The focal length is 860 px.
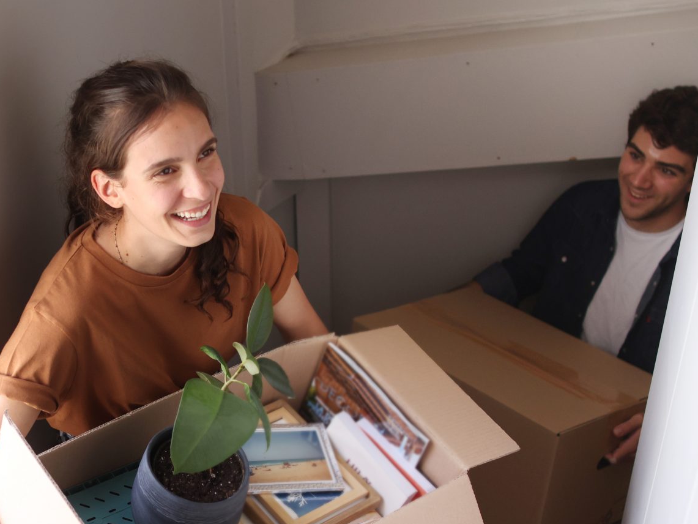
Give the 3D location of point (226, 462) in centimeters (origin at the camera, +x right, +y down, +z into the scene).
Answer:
(-17, 27, 114)

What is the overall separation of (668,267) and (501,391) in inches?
22.3

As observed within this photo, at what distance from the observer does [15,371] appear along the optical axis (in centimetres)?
120

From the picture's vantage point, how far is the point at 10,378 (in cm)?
119

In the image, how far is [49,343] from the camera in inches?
48.4

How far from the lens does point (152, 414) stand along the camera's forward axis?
1.26 m

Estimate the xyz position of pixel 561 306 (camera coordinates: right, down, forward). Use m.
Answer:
(0.53, 0.12, 2.26)

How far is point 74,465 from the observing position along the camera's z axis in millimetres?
1212

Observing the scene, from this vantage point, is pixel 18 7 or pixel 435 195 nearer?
pixel 18 7

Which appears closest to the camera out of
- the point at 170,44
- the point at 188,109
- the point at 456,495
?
the point at 456,495

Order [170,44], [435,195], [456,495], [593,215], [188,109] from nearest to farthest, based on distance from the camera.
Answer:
[456,495]
[188,109]
[170,44]
[593,215]
[435,195]

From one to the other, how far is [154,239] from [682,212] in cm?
128

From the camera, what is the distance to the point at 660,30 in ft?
7.25

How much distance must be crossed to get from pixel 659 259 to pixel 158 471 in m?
1.40

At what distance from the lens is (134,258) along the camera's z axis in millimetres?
1401

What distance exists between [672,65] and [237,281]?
1.28 meters

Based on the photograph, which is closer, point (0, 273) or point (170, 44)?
point (0, 273)

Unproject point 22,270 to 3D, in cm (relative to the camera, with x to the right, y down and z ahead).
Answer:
(-59, 1, 150)

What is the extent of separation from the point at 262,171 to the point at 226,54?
0.38 m

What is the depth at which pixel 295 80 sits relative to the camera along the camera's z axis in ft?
7.68

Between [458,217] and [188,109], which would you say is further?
[458,217]

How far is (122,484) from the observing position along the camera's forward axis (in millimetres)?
1266

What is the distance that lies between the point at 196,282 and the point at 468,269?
56.7 inches
